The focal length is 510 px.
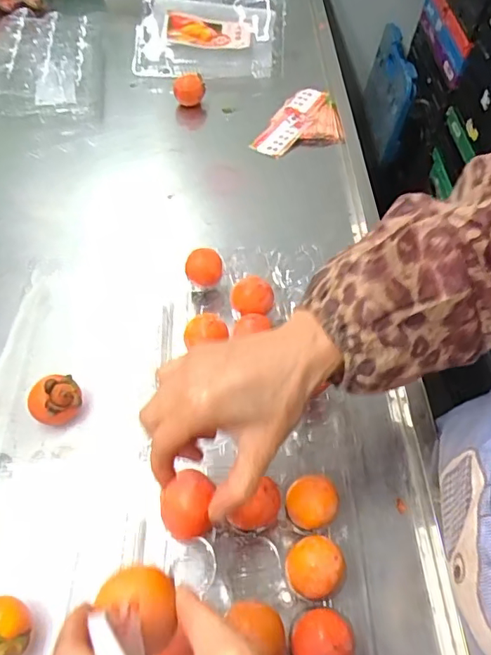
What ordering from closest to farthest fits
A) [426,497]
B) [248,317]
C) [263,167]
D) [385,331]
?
[385,331]
[426,497]
[248,317]
[263,167]

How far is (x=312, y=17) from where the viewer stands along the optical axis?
88.7 centimetres

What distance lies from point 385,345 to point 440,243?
2.80 inches

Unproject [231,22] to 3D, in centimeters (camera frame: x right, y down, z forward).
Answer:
(-2.2, -46.7, 78.9)

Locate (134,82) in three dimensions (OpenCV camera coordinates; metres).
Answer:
(-0.171, -0.376, 0.787)

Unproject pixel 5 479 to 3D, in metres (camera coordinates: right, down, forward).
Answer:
(-0.193, 0.122, 0.408)

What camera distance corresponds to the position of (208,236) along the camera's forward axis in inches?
23.67

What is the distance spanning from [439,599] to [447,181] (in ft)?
4.010

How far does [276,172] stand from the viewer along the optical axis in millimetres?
684

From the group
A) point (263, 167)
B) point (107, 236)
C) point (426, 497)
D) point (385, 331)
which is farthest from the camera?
point (263, 167)

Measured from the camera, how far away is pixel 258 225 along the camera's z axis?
0.615 meters

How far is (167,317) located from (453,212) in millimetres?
308

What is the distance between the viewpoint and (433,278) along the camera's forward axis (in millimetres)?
313

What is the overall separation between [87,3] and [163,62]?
15.01 inches

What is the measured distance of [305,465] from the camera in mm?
441

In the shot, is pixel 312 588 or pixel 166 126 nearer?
pixel 312 588

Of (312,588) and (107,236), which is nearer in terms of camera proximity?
(312,588)

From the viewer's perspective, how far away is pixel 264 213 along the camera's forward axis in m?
0.630

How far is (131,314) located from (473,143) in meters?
1.048

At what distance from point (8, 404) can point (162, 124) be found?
18.64 inches

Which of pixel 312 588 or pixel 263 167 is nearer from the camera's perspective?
pixel 312 588

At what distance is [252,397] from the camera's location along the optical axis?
29.9cm

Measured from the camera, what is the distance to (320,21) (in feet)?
2.930
